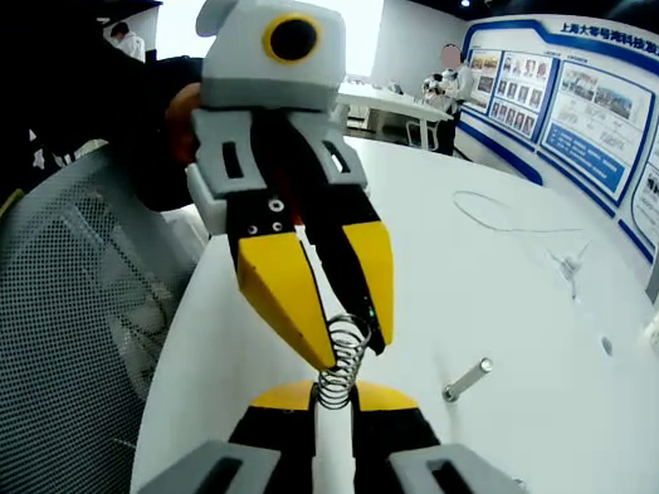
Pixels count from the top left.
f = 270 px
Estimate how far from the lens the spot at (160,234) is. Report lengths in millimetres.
~236 millimetres

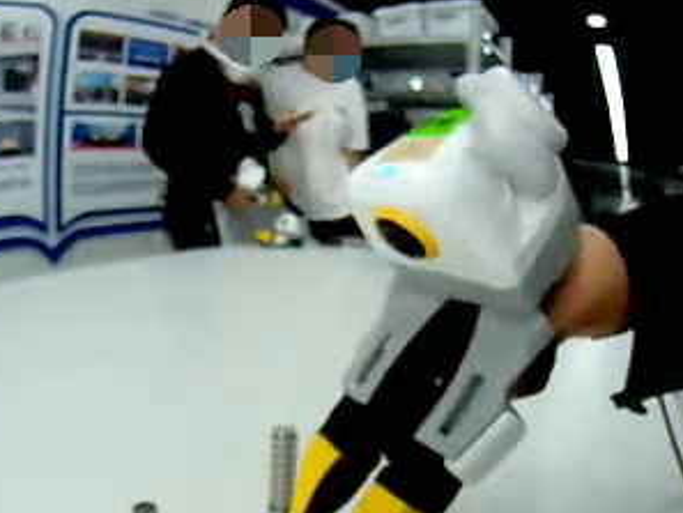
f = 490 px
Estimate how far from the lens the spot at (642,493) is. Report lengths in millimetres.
~293 millimetres

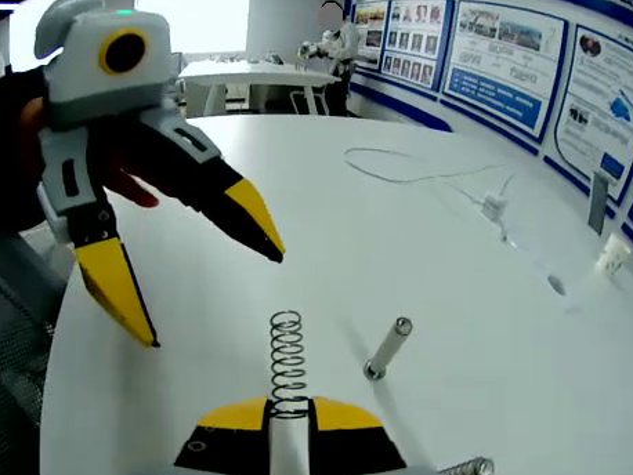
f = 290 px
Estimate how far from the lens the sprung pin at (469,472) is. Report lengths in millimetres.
~95 millimetres

